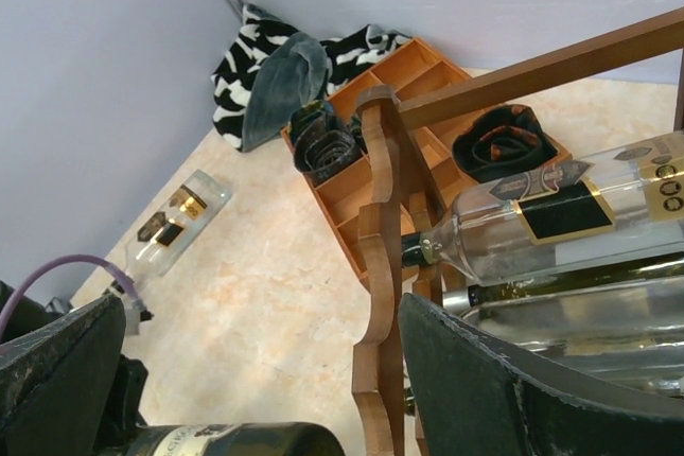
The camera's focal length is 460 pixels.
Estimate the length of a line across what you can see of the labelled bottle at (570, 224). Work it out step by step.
Actual size ~ 7.6 cm
Edges: (555, 163), (582, 267)
Size in the image = sqrt((582 - 555)**2 + (267 - 163)**2) = 107 px
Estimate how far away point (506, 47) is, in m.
0.637
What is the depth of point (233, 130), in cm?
89.3
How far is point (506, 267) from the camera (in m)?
0.344
